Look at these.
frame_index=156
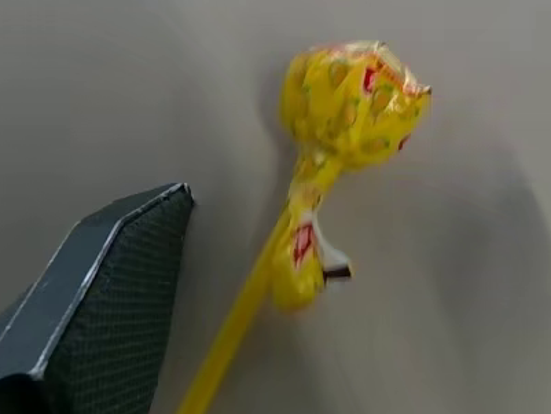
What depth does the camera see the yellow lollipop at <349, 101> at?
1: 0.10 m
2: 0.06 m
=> 1
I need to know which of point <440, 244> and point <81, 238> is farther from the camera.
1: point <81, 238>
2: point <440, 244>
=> 2
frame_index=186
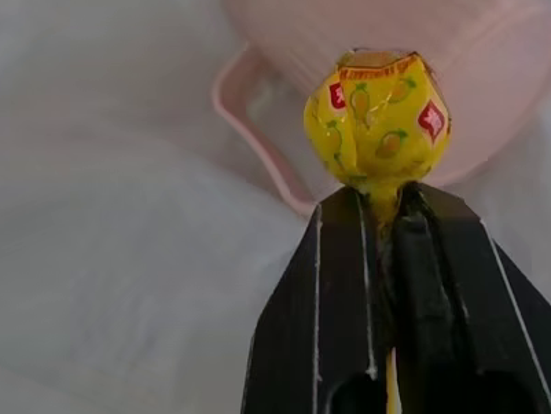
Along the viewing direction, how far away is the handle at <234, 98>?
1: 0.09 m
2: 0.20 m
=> 2
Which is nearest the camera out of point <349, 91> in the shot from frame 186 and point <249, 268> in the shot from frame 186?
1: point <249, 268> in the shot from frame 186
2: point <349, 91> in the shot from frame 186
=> 2
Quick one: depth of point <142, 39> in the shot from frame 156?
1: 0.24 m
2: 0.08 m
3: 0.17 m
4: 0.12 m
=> 4
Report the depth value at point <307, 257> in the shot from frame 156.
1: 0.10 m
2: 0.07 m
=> 1
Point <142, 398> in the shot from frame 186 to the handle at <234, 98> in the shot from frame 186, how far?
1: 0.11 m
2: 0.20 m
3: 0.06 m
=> 1
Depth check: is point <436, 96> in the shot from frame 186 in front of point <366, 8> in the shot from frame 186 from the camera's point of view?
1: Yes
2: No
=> 1
